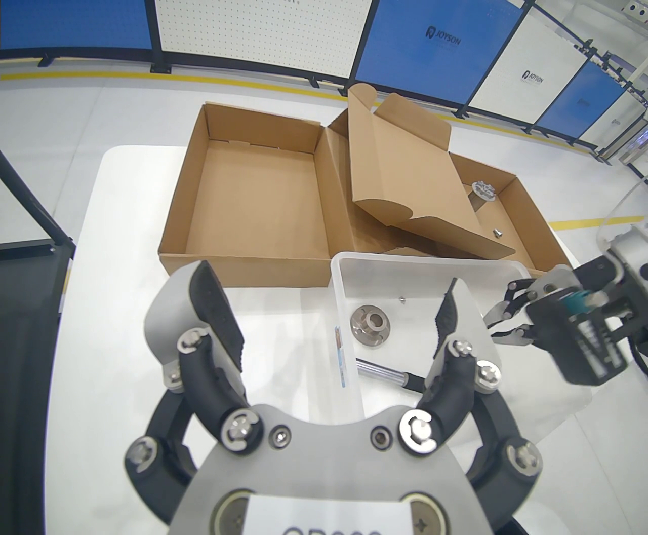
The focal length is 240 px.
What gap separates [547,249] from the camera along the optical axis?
482mm

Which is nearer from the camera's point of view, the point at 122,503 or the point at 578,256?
the point at 122,503

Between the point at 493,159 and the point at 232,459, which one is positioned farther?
the point at 493,159

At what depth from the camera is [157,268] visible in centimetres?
31.2

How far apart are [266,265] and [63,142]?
5.384 feet

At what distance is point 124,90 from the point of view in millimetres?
1399

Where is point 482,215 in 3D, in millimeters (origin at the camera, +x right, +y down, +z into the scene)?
(378, -126, 554)

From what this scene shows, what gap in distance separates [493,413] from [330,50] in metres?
2.331

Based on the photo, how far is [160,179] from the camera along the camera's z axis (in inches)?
15.14

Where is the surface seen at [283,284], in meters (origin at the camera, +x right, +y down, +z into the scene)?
(-0.050, 0.021, 0.329)

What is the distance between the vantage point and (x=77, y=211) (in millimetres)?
982

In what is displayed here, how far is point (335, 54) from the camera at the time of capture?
1737 millimetres

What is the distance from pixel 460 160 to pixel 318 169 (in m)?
0.348

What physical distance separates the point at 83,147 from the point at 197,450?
161.7cm

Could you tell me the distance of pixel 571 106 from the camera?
261.4cm

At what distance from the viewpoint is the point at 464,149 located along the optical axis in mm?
2094

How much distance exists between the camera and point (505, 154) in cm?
229.2

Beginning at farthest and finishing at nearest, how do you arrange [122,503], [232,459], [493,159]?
[493,159] → [122,503] → [232,459]

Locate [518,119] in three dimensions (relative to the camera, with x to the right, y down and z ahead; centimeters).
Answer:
(230.5, -175.4, 264.3)

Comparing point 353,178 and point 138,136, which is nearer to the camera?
point 353,178

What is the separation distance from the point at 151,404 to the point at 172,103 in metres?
1.833

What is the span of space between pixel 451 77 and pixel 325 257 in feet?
8.764

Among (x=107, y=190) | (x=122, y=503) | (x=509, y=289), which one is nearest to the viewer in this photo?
(x=122, y=503)
